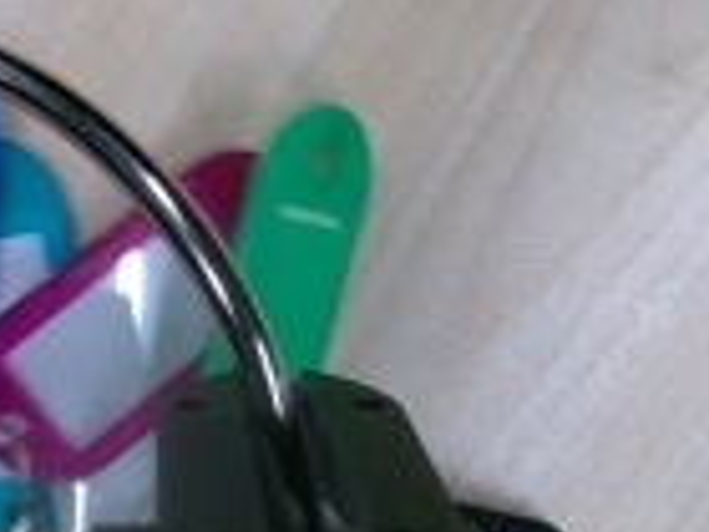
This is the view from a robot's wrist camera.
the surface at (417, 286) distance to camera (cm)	14.1
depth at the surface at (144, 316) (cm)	11.8
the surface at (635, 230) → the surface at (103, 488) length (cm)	7.6
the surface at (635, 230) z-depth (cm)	14.9
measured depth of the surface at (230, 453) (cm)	9.4
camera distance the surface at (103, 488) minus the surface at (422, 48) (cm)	-2.0
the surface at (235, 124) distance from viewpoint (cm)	13.1
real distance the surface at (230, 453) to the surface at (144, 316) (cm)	2.9
